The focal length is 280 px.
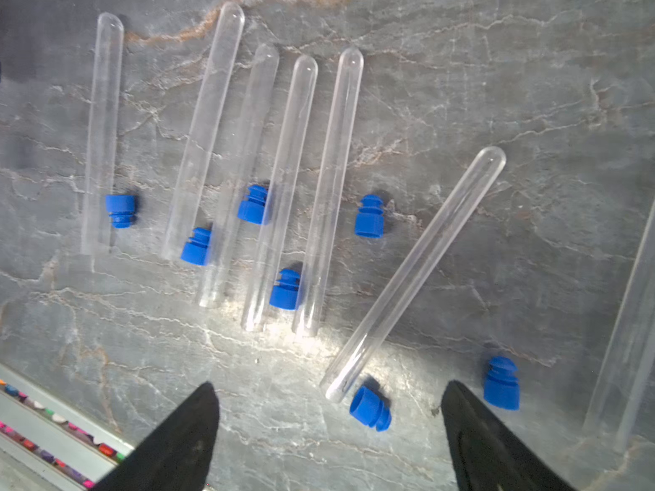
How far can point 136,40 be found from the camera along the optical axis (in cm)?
19.3

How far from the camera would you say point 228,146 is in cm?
18.0

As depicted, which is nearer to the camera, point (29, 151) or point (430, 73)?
point (430, 73)

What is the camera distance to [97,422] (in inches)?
8.08

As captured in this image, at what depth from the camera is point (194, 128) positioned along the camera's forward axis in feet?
0.605

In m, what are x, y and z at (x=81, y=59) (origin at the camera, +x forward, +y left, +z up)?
(0.202, 0.178, 0.126)

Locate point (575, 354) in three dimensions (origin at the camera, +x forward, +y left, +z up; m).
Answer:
(0.143, -0.126, -0.052)

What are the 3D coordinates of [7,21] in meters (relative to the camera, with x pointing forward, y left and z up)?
(0.216, 0.248, 0.161)

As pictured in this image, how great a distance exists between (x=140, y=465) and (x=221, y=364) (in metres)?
0.125

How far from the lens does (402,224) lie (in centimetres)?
15.9

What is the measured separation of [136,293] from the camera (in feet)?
0.643

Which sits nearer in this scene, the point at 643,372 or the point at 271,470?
the point at 643,372

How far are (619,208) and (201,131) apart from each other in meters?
0.237

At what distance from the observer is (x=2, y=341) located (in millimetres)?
222

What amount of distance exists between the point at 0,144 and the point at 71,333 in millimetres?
150

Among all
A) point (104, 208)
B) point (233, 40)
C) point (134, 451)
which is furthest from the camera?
point (104, 208)

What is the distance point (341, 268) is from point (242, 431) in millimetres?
117

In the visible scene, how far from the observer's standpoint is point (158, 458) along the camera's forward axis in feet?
0.222

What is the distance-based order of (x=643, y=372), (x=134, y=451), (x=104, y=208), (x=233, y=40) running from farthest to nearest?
(x=104, y=208) > (x=233, y=40) > (x=643, y=372) > (x=134, y=451)

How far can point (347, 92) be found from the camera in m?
0.163

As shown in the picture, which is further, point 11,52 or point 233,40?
point 11,52

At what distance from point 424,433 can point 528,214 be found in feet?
0.407

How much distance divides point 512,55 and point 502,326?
0.133m
